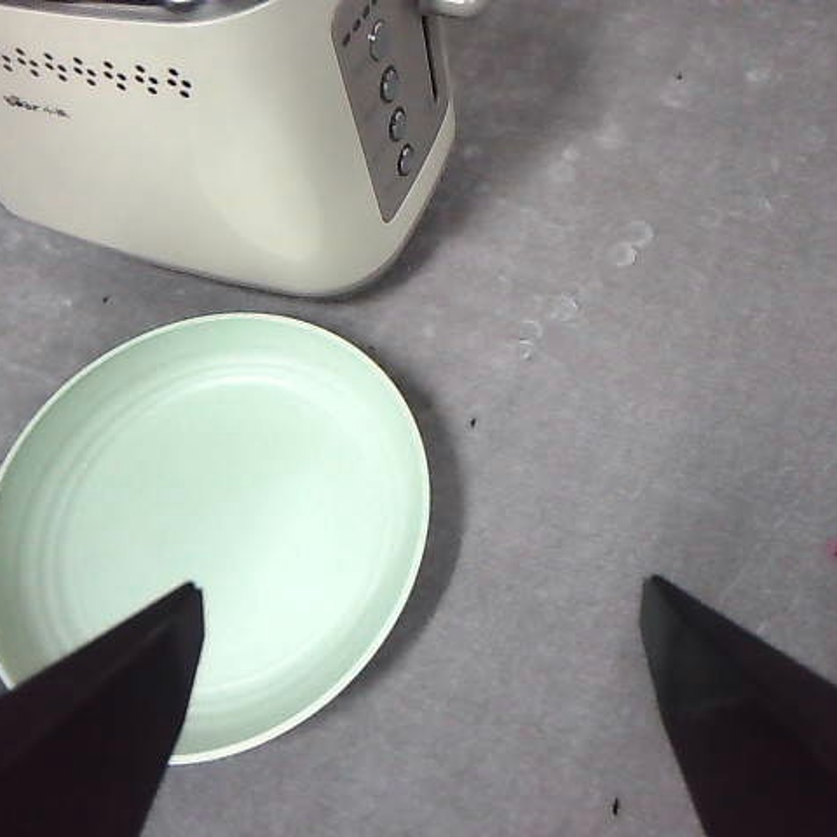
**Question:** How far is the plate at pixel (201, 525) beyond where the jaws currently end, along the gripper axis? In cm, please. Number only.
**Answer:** 21.3

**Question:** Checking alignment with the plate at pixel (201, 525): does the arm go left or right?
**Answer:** left

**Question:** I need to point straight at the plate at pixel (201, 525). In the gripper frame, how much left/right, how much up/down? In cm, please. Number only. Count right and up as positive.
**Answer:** (-10.1, -10.5)

